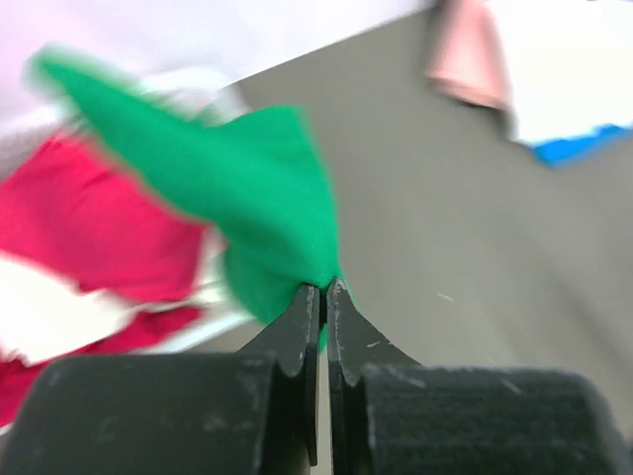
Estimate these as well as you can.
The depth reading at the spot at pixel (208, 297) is 39.7 centimetres.
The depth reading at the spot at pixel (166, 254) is 38.3 centimetres.
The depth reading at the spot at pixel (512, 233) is 56.9 centimetres.
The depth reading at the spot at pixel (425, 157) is 57.1 centimetres.
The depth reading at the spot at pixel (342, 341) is 8.5 centimetres.
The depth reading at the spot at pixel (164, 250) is 38.3 centimetres.
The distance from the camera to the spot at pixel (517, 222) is 57.6 centimetres.
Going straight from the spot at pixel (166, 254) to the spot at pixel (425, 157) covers 38.5 centimetres.
